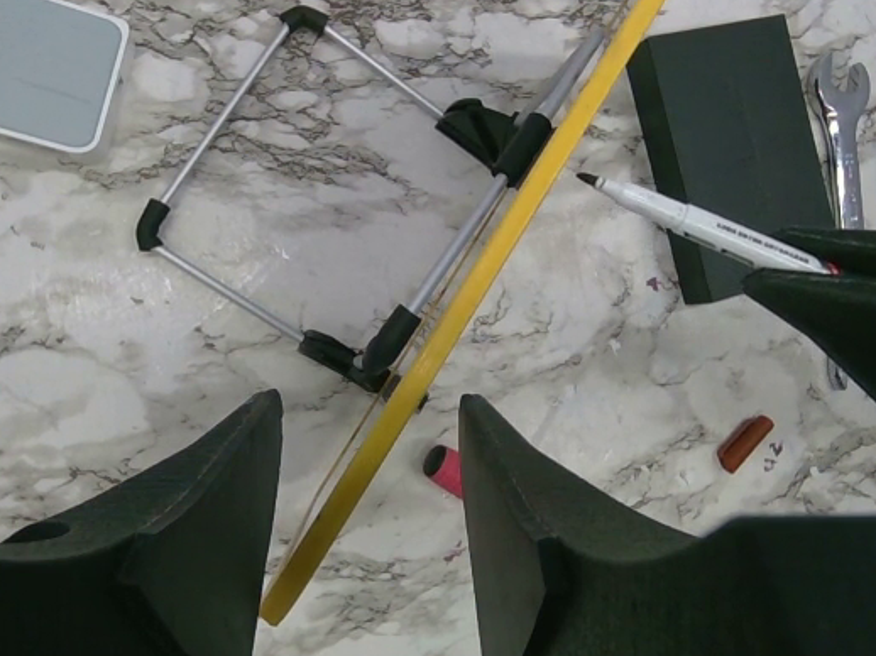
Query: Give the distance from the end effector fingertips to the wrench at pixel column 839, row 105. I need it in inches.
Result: about 17.3 inches
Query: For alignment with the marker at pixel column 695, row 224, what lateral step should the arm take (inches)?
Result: 3.9 inches right
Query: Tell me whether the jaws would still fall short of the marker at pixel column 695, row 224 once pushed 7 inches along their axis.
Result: no
